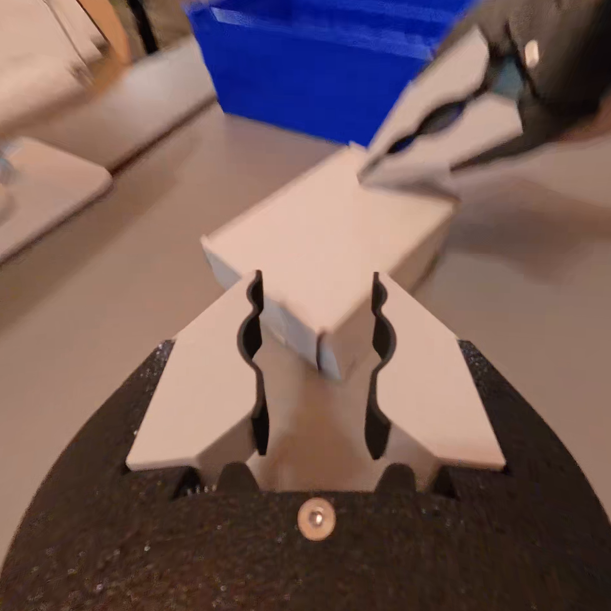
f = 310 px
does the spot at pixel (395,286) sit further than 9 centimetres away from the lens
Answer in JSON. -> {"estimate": true}
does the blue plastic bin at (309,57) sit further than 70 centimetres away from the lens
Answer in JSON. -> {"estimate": false}
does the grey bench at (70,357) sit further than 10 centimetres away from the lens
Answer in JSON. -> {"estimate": true}
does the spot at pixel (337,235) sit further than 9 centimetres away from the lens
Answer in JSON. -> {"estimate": true}
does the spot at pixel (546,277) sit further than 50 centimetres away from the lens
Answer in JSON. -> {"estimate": false}
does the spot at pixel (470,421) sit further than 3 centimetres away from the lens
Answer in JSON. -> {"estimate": true}
